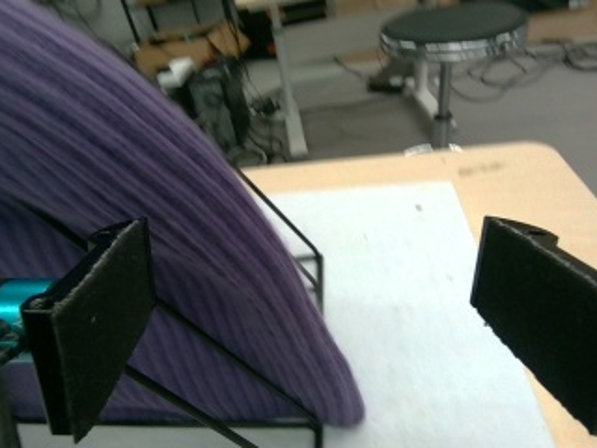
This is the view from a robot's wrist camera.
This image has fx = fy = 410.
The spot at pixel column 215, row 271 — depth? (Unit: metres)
0.14 m
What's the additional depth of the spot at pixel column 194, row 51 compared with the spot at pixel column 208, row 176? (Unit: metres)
2.18 m
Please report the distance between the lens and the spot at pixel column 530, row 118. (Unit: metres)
1.64 m
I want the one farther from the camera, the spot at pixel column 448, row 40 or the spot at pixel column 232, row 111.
the spot at pixel column 232, row 111
